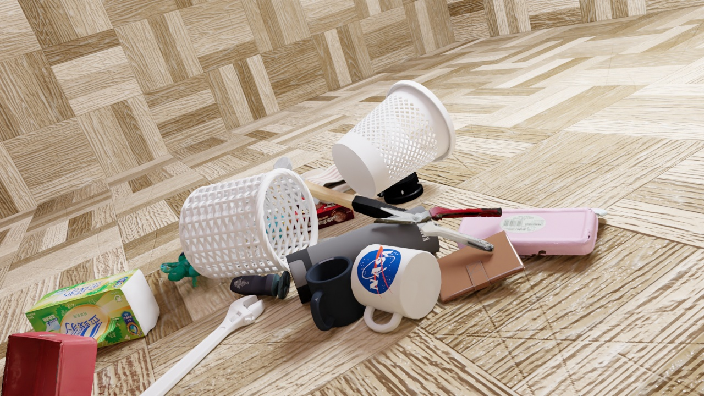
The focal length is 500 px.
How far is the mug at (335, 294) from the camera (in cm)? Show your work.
Edges: (324, 260), (342, 326)
True size parallel to the image plane ≈ 9.9 cm
Size in pixels = √((342 − 324)² + (326 − 260)²) = 68 px
Distance from the camera = focal length × true size ÷ size in pixels = 500 × 9.9 ÷ 68 = 72.8 cm
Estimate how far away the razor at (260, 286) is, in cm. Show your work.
Edges: (231, 280), (289, 286)
True size parallel to the image plane ≈ 10.2 cm
Size in pixels = √((289 − 231)² + (286 − 280)²) = 58 px
Distance from the camera = focal length × true size ÷ size in pixels = 500 × 10.2 ÷ 58 = 87.9 cm
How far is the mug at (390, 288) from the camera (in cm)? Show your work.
Edges: (350, 284), (441, 284)
True size parallel to the image plane ≈ 12.6 cm
Size in pixels = 441 − 350 = 91 px
Distance from the camera = focal length × true size ÷ size in pixels = 500 × 12.6 ÷ 91 = 69.2 cm
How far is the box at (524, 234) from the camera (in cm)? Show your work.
Edges: (458, 231), (597, 231)
True size parallel to the image plane ≈ 21.4 cm
Size in pixels = 597 − 458 = 139 px
Distance from the camera = focal length × true size ÷ size in pixels = 500 × 21.4 ÷ 139 = 77.0 cm
